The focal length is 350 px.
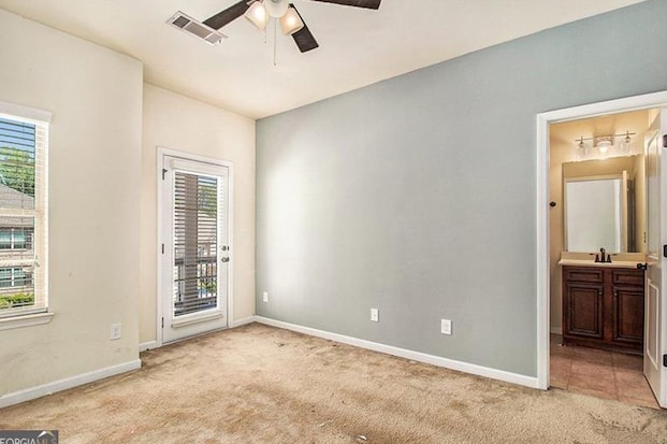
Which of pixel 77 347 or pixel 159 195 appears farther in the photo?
pixel 159 195

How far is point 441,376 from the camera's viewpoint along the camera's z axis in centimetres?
296

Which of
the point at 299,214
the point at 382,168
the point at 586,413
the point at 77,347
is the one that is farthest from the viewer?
the point at 299,214

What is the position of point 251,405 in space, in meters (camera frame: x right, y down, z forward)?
(-0.59, 1.32, 2.50)

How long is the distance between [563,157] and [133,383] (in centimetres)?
524

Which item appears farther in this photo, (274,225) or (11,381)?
(274,225)

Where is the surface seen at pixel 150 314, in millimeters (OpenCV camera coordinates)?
(-1960, 992, 3735)

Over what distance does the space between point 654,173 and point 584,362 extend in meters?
1.85

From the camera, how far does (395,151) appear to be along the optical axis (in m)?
3.54

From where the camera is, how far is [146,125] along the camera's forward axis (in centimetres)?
372

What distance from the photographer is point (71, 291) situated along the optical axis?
2.82 meters

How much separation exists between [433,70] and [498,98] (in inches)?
27.3

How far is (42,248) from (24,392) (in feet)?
3.45

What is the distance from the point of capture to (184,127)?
13.3ft

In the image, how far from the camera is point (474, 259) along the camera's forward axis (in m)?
3.05

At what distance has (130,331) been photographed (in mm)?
3165

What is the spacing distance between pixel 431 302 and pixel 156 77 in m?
3.58

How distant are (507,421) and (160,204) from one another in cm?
373

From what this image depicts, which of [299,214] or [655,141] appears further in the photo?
[299,214]

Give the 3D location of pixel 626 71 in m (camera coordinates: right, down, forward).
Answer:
(2.08, -1.07, 2.46)

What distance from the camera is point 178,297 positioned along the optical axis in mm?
4005

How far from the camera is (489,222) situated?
299 cm

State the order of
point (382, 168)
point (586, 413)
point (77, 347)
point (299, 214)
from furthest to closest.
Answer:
point (299, 214) → point (382, 168) → point (77, 347) → point (586, 413)
